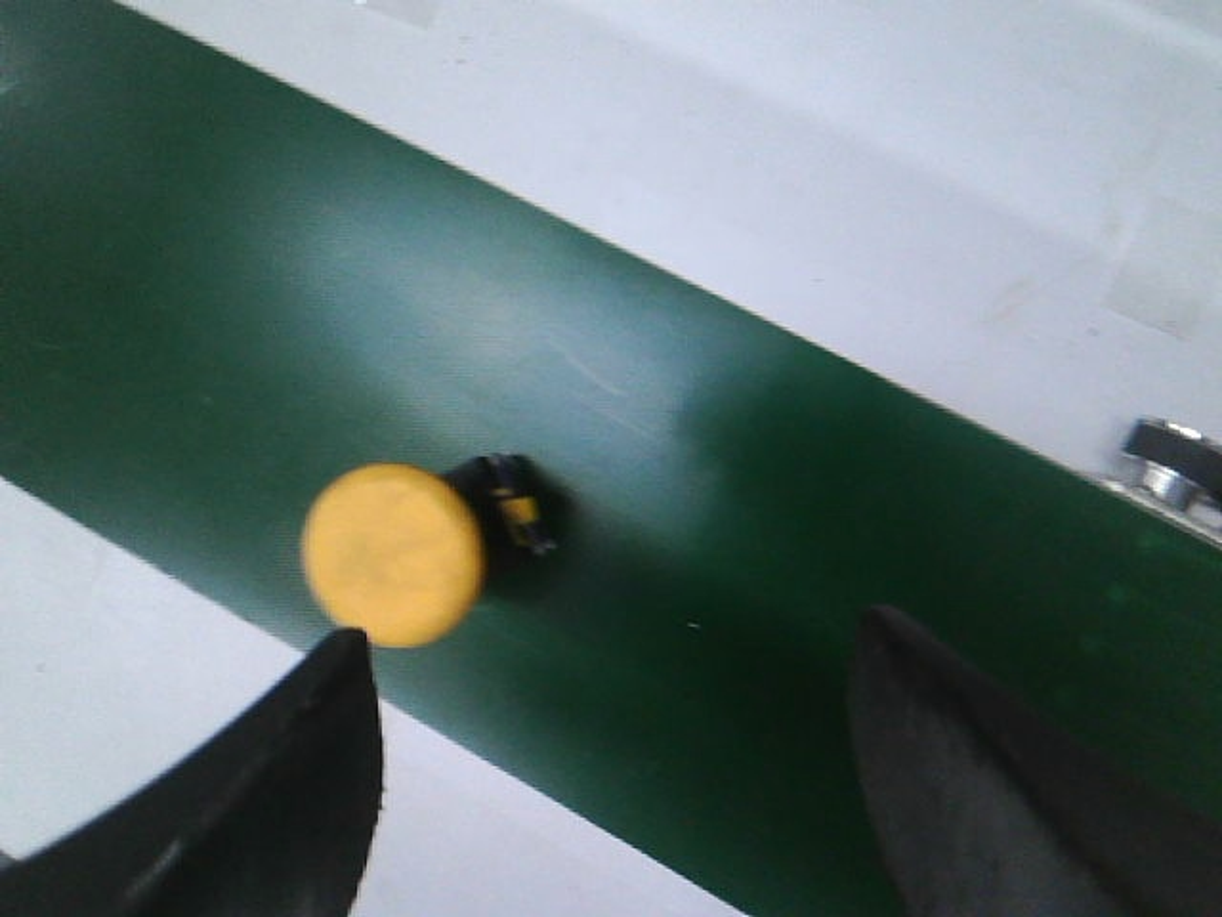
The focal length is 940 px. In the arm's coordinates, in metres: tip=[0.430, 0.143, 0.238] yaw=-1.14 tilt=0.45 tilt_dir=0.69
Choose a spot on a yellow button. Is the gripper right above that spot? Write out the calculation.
Yellow button: pixel (392, 549)
Where the gripper would land: (688, 588)
Error right in the image ≈ -0.058 m
Error up in the image ≈ 0.015 m
Image right, in the arm's axes = (cos(yaw), sin(yaw)) = (cos(-1.14), sin(-1.14)) = (0.418, -0.909)
Image up, in the arm's axes = (-sin(yaw), cos(yaw)) = (0.909, 0.418)
Move = error right · image right + error up · image up = -0.058 · (0.418, -0.909) + 0.015 · (0.909, 0.418) = (-0.011, 0.059) m
New position = tip + move = (0.430, 0.143) + (-0.011, 0.059) = (0.419, 0.202) m
Length of the move = √((-0.011)² + 0.059²) = 0.060 m
Lined up (within 0.02 m)? 0.060 ≥ 0.02, so no
